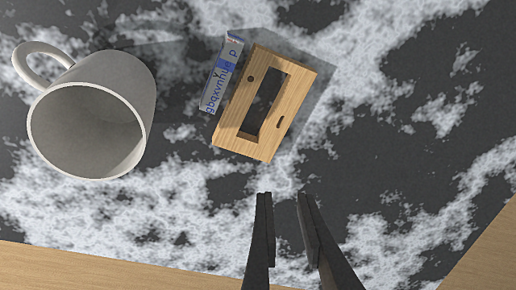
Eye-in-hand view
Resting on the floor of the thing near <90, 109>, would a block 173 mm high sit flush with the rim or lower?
no
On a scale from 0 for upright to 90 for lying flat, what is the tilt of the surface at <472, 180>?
90°
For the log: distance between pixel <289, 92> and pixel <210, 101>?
89 mm
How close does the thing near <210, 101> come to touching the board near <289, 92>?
13 mm
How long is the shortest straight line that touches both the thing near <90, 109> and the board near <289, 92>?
74 mm
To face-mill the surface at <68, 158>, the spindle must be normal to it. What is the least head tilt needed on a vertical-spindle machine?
90°
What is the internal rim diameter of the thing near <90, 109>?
88 mm
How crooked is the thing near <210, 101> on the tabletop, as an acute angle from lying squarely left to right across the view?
66°
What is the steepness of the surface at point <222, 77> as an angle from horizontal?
0°
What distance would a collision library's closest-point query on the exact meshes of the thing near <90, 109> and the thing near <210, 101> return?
46 mm
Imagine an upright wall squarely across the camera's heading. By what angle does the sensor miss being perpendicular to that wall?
30°
